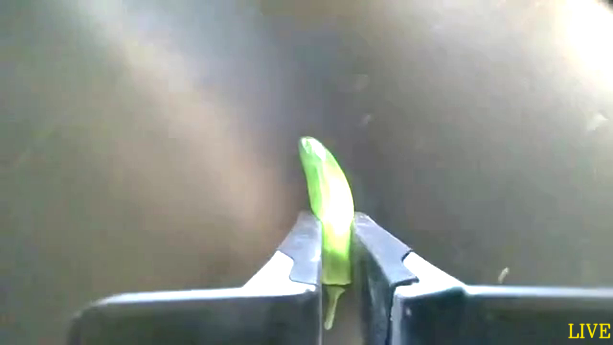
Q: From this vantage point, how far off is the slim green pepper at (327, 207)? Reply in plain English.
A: From where the picture was taken, the slim green pepper at (327, 207) is about 104 mm away.
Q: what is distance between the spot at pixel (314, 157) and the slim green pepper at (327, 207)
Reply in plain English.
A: Measured point to point, the spot at pixel (314, 157) and the slim green pepper at (327, 207) are 22 mm apart.
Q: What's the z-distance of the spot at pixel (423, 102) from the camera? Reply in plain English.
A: Relative to the camera, the spot at pixel (423, 102) sits at a depth of 130 mm.
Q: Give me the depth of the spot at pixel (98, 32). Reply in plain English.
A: The scene depth at the spot at pixel (98, 32) is 141 mm.
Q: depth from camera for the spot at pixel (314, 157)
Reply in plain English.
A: In camera coordinates, the spot at pixel (314, 157) has a depth of 117 mm.
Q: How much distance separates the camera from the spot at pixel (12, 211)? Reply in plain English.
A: The spot at pixel (12, 211) lies at roughly 128 mm from the camera.
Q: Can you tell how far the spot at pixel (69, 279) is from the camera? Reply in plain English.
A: The photo places the spot at pixel (69, 279) at a depth of 122 mm.
